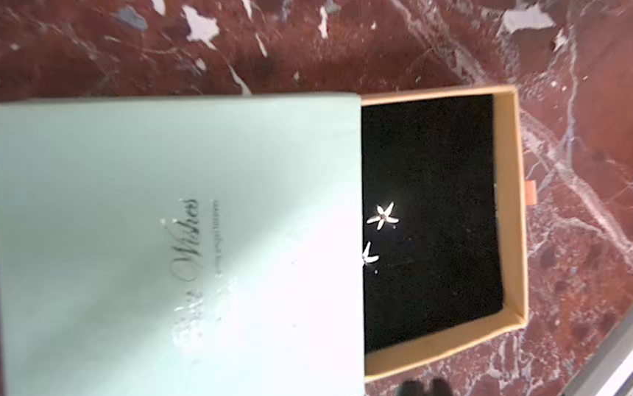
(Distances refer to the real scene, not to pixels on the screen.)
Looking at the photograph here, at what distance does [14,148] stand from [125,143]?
0.023m

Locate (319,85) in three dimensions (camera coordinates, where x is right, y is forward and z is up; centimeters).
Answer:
(0.2, 18.3, 3.9)

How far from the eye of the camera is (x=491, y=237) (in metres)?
0.189

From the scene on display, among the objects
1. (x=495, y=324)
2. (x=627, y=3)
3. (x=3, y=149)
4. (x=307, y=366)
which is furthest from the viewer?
(x=627, y=3)

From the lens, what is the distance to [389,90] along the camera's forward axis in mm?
190

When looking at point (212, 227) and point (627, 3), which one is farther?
point (627, 3)

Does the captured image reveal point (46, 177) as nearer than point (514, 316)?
Yes

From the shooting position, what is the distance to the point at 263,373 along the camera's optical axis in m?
0.159

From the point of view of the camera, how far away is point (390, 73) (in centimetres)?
18.9

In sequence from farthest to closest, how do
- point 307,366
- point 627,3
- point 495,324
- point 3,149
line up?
1. point 627,3
2. point 495,324
3. point 307,366
4. point 3,149

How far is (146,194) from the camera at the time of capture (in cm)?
14.3

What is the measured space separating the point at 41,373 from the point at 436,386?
0.102 m

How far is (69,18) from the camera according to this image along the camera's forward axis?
16.4 centimetres

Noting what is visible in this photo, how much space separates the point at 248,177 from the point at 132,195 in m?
0.028

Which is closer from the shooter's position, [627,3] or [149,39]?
[149,39]

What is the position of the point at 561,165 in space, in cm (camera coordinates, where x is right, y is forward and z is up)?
(11.5, 21.5, 1.4)

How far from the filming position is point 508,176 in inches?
7.02

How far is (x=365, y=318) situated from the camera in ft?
0.595

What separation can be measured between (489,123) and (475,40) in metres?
0.039

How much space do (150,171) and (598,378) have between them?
23.0cm

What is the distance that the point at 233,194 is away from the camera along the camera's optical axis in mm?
147

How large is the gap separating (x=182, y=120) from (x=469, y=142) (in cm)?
9.8

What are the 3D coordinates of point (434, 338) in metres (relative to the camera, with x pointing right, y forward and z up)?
(0.045, 0.187, -0.048)
